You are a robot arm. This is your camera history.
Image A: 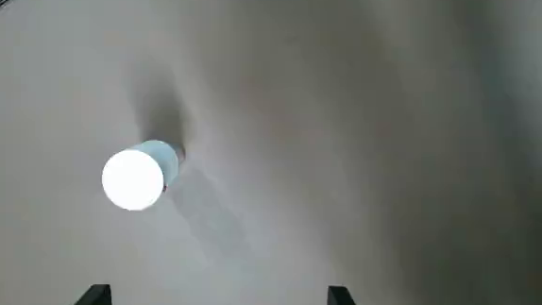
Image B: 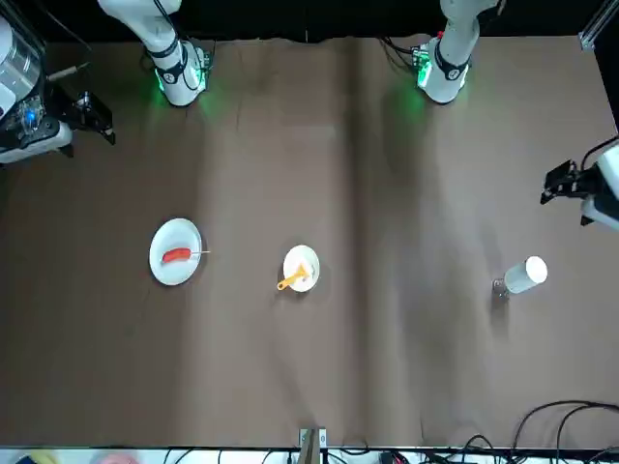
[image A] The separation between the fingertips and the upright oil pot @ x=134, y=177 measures 22.5 cm.
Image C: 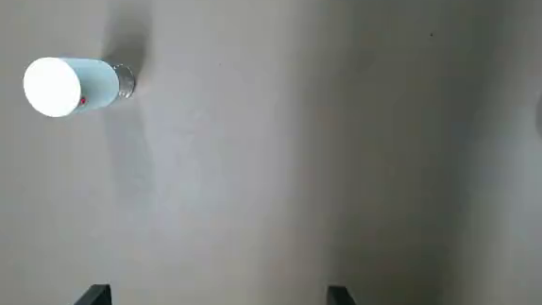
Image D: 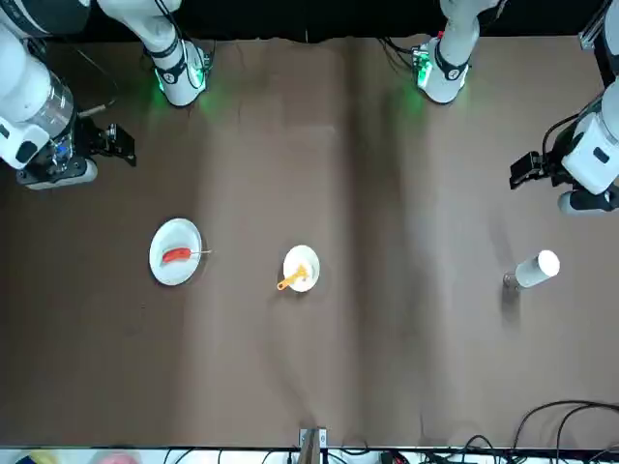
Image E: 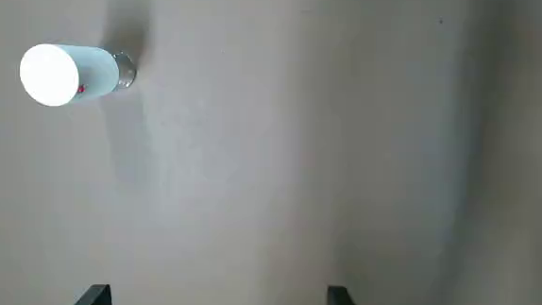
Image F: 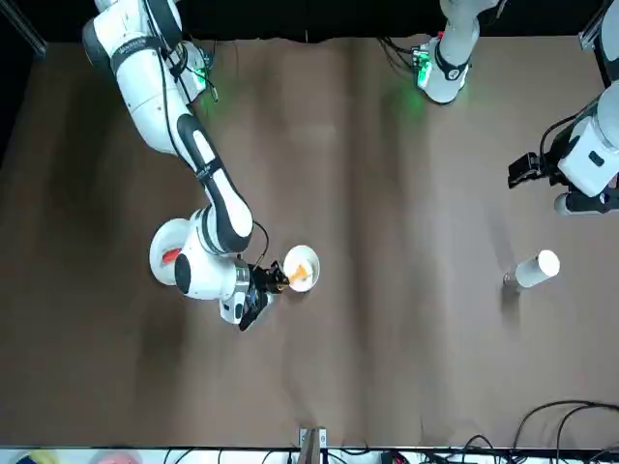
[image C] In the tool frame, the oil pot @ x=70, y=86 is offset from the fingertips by 16.9 cm left, 11.0 cm up and 22.6 cm forward.
